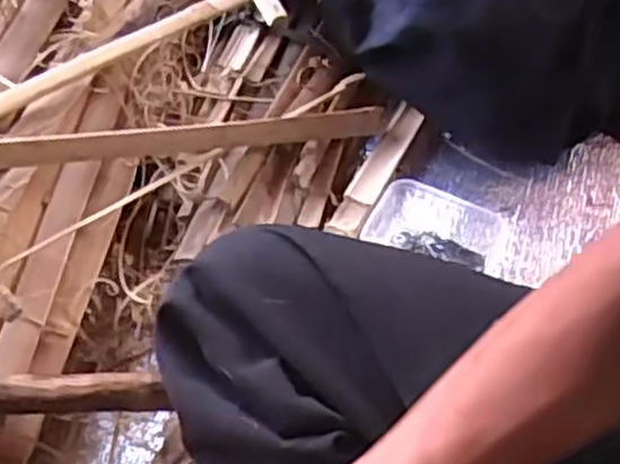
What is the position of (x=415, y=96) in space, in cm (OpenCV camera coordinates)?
(9.5, -12.2, 71.7)

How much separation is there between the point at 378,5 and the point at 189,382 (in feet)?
1.294

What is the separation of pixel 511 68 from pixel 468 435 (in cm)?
38.1

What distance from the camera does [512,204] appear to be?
69.5 centimetres

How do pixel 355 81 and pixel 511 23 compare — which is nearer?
pixel 511 23

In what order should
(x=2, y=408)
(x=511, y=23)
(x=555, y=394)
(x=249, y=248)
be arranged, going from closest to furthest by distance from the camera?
(x=555, y=394) < (x=249, y=248) < (x=2, y=408) < (x=511, y=23)

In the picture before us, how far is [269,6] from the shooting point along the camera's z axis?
0.668 metres

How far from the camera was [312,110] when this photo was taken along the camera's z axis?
69.4 cm

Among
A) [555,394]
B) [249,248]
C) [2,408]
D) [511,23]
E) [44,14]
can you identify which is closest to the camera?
[555,394]

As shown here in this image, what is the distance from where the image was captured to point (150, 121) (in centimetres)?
69.2

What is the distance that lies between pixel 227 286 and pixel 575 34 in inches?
14.66

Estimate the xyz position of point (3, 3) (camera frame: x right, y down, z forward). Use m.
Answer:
(-0.262, -0.197, 0.711)

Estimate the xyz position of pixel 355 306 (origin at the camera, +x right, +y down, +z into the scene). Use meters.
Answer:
(0.028, 0.045, 0.490)

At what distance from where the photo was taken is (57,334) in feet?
2.020

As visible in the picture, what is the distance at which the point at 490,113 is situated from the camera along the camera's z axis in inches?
27.94

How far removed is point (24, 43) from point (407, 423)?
1.555 feet

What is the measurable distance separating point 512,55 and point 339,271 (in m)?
0.279

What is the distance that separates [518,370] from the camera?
1.286ft

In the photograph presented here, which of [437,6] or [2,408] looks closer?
[2,408]

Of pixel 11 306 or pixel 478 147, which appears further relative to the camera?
pixel 478 147

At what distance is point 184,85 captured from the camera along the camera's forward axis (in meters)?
0.715

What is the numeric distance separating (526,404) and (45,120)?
16.93 inches

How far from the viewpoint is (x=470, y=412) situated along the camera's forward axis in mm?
395
